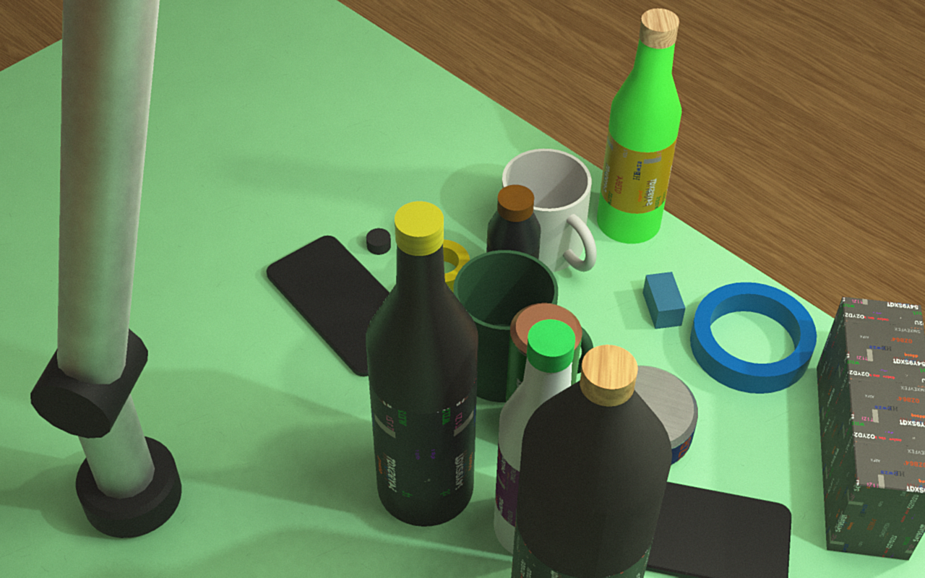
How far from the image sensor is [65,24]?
60.0 centimetres

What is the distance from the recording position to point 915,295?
2020 millimetres

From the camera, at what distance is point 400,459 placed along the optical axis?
907 millimetres

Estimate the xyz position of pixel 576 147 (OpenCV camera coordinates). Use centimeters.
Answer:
(20.1, -25.1, 223.8)

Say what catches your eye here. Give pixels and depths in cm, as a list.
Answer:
- box (874, 428): 92.0 cm

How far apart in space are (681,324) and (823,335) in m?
0.12

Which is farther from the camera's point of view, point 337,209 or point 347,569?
point 337,209

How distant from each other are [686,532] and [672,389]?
11.8 centimetres

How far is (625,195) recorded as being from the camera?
1122mm

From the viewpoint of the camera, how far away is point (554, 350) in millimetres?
791

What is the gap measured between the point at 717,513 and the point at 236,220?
1.692ft

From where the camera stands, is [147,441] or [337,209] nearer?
[147,441]

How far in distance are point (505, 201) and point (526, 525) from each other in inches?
13.15

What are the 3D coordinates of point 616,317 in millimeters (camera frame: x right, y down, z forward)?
(135, 25, 1109)

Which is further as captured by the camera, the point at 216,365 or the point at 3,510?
the point at 216,365

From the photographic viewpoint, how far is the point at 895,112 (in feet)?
7.57

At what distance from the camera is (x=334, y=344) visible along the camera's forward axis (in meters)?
1.08

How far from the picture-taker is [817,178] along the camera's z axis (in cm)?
219.1
